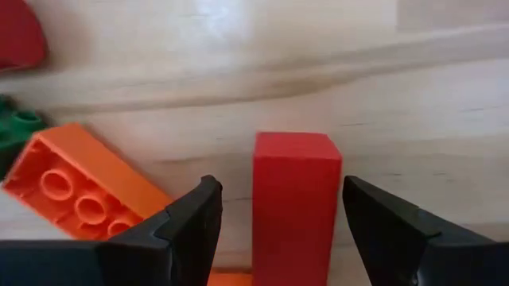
Question: If a crop mistakenly cut the orange block seen at (x=79, y=187) out of the photo, which half was removed, right or left?
Answer: left

Question: In the camera's view, which way would the red block seen at (x=296, y=199) need to slide to line up with the orange block seen at (x=79, y=187): left or right?
Answer: left

